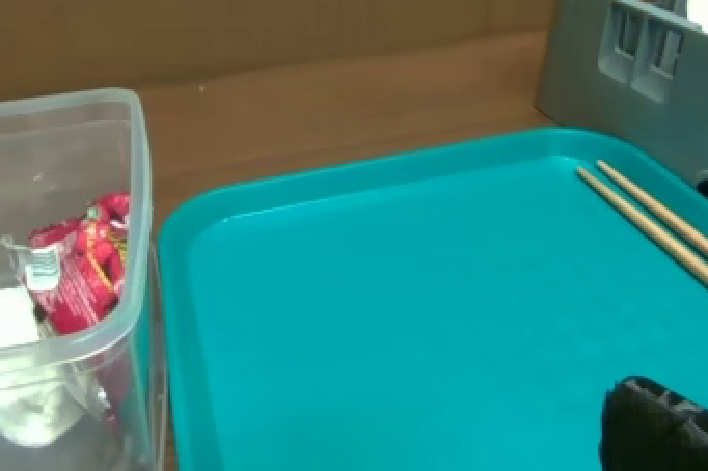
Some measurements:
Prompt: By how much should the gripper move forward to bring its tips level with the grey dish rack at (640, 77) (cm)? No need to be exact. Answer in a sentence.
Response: The gripper's remaining advance to be level with the grey dish rack at (640, 77) is 33 cm.

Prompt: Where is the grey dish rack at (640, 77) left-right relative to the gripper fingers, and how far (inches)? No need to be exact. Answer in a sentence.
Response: The lateral move that lines the hand up with the grey dish rack at (640, 77) is 9 in to the right.

